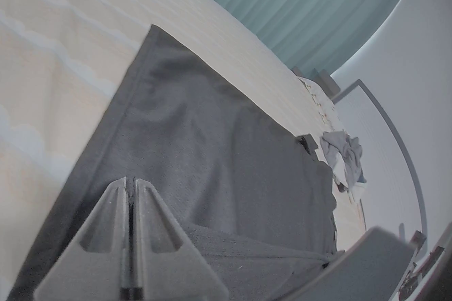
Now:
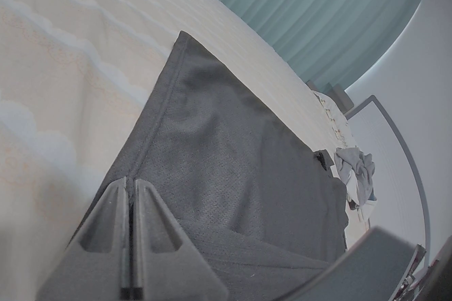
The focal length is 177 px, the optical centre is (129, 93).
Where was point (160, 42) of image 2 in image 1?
[131, 36]
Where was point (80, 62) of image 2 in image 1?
[49, 61]
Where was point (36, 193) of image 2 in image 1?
[11, 177]
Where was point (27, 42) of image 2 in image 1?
[1, 46]
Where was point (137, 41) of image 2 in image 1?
[107, 36]
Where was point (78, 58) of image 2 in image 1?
[48, 57]
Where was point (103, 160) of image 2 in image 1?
[69, 148]
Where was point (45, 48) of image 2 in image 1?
[17, 50]
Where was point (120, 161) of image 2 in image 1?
[85, 148]
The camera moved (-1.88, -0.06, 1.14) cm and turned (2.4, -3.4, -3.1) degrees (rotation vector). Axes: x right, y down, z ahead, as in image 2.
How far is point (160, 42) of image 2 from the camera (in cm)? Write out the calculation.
Match in image 1: (131, 36)
Lens distortion: small
Without the rotation = (131, 36) rotated by (-2.4, 3.4, 3.1) degrees = (144, 44)
Disparity in x = 144 - 160 = -16 px
Pixels from centre = 144 - 129 = 15 px
Depth = (focal length * move right - pixels from centre * move ahead) / disparity = (177 * (-1.88) - 15 * 1.14) / (-16) = (-332.76 - 17.1) / (-16) = -349.86 / (-16) = 21.9 cm
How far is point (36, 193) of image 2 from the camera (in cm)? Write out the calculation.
Match in image 1: (11, 177)
Lens distortion: too large to triangulate
Estimated depth ~ 7.0 cm
